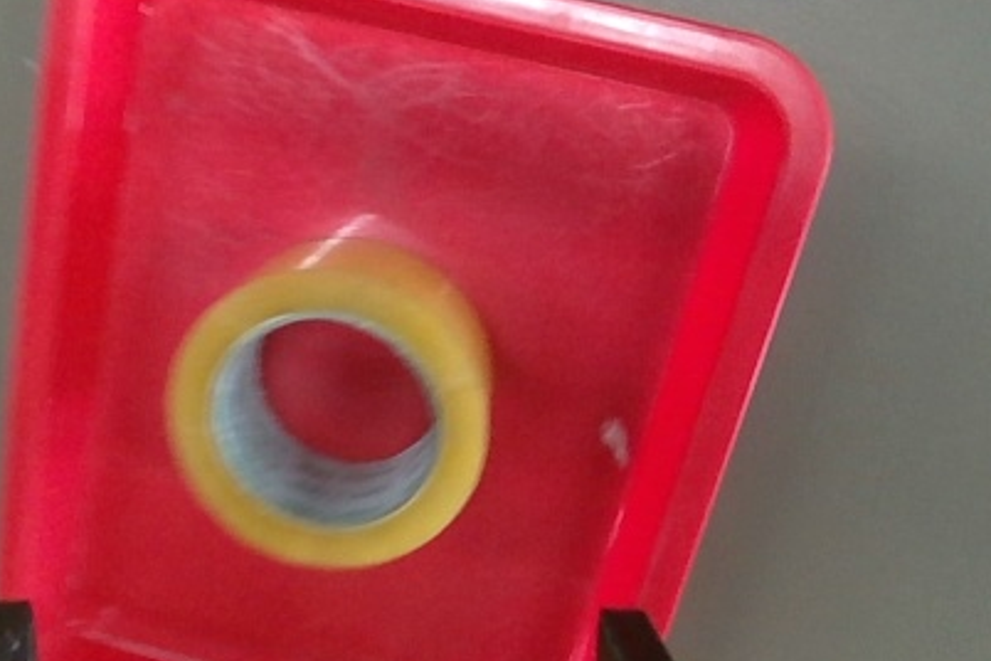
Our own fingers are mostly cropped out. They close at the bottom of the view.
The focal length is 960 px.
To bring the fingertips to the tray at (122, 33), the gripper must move 8 cm to the left, 13 cm up and 20 cm forward.
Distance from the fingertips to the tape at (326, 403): 22 cm.
